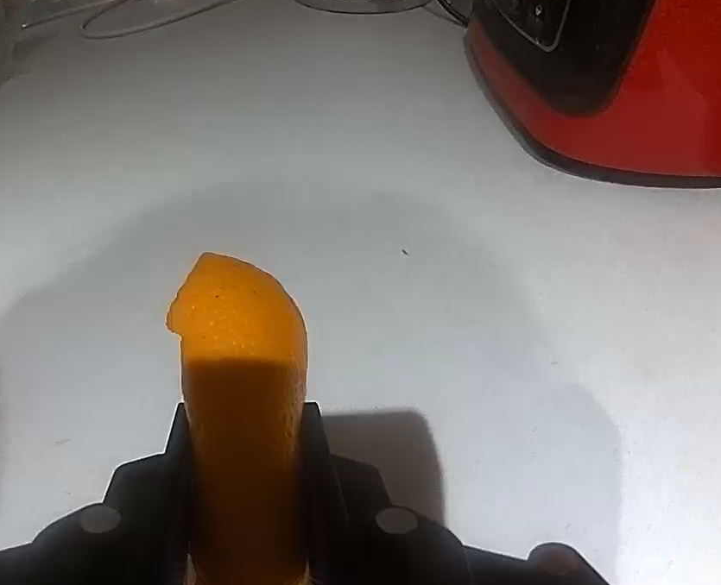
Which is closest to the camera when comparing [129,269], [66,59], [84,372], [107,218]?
[84,372]

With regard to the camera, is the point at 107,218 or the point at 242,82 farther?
the point at 242,82

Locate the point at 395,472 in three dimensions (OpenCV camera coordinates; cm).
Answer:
(1.4, 6.4, 18.4)

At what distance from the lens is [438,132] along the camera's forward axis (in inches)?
12.37

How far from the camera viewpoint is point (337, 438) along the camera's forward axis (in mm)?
192

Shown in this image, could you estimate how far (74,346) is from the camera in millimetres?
215

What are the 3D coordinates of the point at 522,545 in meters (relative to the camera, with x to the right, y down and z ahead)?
(0.061, 0.087, 0.166)

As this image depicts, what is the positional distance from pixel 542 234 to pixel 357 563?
221 mm

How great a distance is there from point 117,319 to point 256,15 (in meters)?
0.351

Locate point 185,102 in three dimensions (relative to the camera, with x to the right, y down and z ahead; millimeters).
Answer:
(-120, -136, 345)

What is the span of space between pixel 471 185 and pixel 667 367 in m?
0.139

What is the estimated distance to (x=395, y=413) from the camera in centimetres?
19.9

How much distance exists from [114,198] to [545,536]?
27.4 cm

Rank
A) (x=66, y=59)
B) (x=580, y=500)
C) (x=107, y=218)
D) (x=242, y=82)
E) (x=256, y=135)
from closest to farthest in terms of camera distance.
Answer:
1. (x=580, y=500)
2. (x=107, y=218)
3. (x=256, y=135)
4. (x=242, y=82)
5. (x=66, y=59)

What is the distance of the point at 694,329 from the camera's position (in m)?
0.223

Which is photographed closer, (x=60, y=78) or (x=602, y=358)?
(x=602, y=358)

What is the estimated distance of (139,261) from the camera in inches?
9.73

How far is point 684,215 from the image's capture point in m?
0.272

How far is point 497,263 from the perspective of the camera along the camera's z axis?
0.810ft

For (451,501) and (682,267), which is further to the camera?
(682,267)

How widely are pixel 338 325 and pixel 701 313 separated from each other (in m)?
0.184

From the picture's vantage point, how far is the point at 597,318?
22.7 cm

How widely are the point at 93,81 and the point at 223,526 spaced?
0.411m
